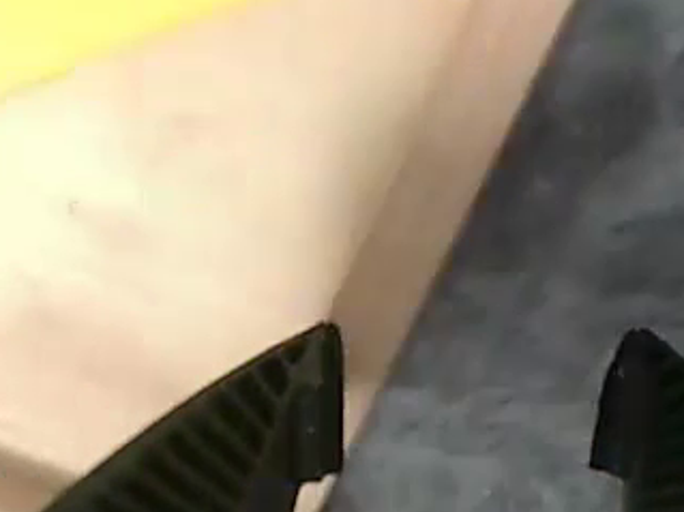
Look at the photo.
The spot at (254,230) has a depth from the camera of 0.13 m.
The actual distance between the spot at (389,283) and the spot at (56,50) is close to 0.05 m.
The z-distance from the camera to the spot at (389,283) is 0.13 m.
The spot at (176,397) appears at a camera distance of 0.14 m.
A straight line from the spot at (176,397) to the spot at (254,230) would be 0.03 m long.
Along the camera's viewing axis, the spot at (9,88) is 0.13 m out.
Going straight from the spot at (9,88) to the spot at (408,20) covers 0.05 m.
